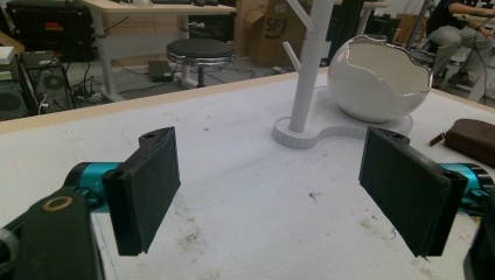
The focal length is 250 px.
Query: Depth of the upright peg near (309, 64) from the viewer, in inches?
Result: 10.5
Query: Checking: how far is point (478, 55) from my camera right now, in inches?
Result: 96.8
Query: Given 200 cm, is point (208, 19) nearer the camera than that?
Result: No.
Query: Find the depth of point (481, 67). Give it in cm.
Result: 238.1
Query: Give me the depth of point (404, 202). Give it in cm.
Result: 8.0
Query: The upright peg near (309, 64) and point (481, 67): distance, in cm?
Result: 307.3
